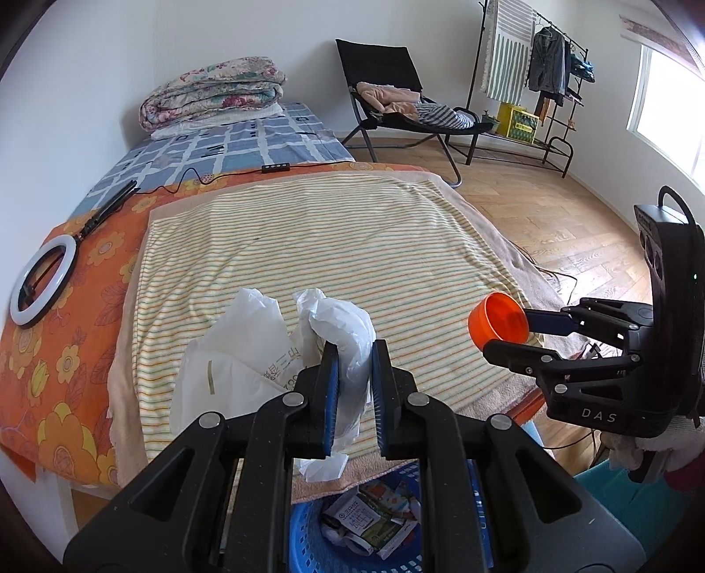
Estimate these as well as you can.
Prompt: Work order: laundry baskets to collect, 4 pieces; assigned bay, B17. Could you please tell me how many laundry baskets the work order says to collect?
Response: 4 pieces

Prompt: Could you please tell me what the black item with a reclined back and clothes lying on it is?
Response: It is a folding lounge chair.

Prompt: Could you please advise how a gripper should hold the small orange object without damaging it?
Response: Grip its sides gently.

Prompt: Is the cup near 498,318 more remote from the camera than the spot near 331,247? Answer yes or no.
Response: no

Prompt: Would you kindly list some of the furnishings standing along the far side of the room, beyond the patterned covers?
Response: A chair and a clothes rack.

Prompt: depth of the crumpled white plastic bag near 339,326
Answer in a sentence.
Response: The crumpled white plastic bag near 339,326 sits about 0.108 meters away.

